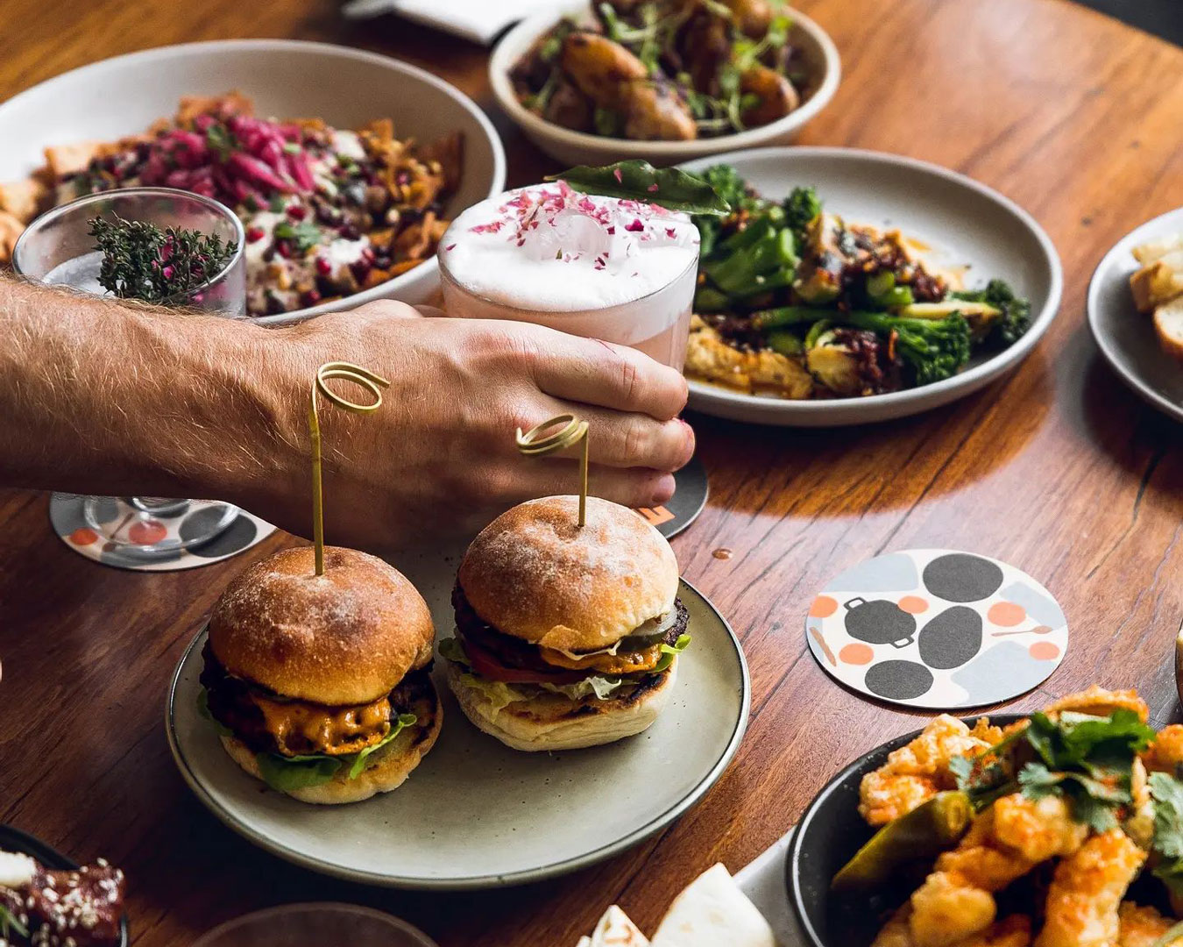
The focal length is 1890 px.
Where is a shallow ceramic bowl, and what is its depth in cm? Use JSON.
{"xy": [922, 218], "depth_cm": 91.8}
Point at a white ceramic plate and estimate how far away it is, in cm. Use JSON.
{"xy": [492, 786], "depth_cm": 63.9}
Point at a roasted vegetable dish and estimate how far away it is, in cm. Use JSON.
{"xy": [831, 302], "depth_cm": 84.1}
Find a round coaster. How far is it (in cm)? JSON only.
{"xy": [936, 630], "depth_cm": 70.1}
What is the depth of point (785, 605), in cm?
71.9
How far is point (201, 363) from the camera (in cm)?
68.7
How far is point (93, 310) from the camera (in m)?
0.699
